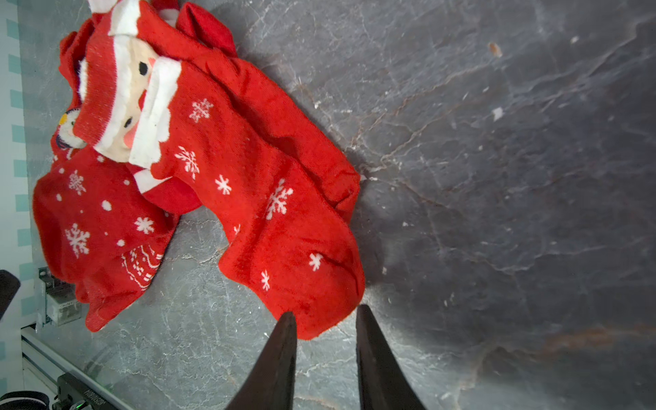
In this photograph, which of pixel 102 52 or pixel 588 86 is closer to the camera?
pixel 588 86

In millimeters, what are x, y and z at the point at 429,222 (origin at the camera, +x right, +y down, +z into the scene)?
(52, 11, 111)

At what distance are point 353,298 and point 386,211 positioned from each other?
0.045 m

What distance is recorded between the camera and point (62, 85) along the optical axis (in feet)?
1.002

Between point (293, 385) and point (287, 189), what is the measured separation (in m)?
0.086

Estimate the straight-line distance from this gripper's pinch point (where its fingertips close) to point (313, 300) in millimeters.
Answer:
26

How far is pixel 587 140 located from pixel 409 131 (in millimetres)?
64

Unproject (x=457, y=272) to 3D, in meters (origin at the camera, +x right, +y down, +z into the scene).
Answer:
(0.063, 0.032, 0.106)

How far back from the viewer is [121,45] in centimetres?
15.3

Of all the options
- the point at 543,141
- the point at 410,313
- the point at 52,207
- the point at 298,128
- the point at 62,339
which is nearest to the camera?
the point at 543,141

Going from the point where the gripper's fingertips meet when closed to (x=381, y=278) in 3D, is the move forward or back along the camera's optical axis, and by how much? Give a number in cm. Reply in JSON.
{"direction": "forward", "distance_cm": 2.7}

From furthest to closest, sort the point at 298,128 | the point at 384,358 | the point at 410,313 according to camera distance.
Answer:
the point at 298,128 > the point at 410,313 > the point at 384,358

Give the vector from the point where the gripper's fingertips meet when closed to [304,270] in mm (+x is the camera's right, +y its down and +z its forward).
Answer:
(-10, -15, 28)

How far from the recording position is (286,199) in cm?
13.1

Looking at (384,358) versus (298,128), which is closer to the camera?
(384,358)

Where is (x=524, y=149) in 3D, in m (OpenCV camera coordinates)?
(0.084, -0.019, 0.095)

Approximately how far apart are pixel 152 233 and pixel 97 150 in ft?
0.221

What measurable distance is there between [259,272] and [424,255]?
0.308ft

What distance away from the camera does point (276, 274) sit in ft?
0.433

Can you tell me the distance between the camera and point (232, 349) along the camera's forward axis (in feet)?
0.574

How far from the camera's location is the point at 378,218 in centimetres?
12.2

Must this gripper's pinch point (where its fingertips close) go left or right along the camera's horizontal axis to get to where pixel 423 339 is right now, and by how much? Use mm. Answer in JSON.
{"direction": "right", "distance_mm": 50}

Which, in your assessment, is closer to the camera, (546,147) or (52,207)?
(546,147)

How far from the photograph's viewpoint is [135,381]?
0.790 ft

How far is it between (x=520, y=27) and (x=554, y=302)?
10.5cm

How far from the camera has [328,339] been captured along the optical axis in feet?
0.451

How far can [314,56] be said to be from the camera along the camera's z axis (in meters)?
0.136
